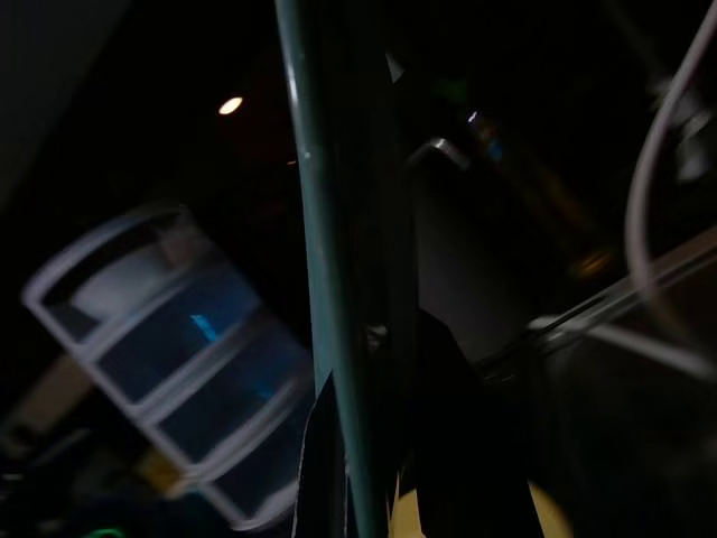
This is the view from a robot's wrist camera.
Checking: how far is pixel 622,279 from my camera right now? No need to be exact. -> That's 48cm.
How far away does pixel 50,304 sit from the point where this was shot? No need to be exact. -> Pixel 50,304 sits about 62cm away.
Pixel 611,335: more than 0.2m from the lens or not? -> yes
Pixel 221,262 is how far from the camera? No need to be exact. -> 69cm from the camera.
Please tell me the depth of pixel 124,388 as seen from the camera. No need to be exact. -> 59cm.
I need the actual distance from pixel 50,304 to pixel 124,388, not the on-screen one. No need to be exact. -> About 16cm.
